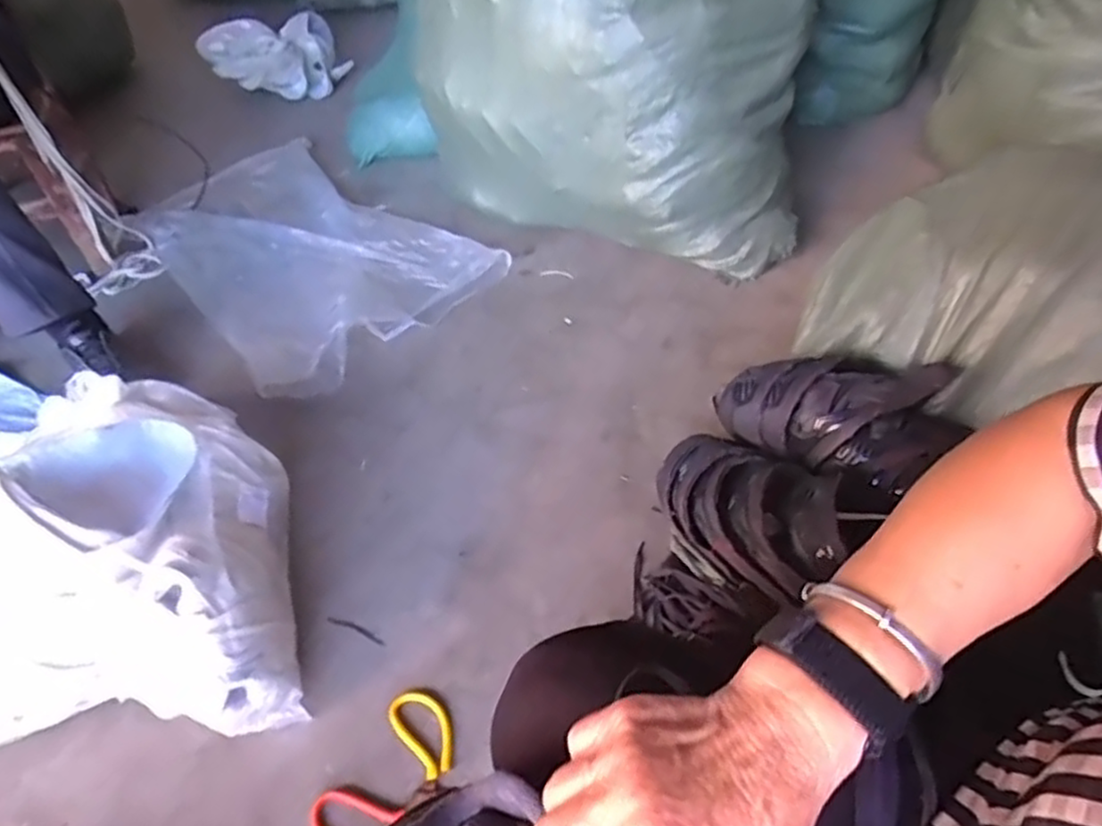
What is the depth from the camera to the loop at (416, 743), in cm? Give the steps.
Edge pixels: (401, 694), (451, 769)
Real size across the line of sight ≈ 10.1 cm
Size in pixels = sqrt((451 - 401)^2 + (769 - 694)^2) = 90 px
Focal length ≈ 690 px
Depth = focal length * real size / size in pixels = 690 * 10.1 / 90 = 77.4 cm
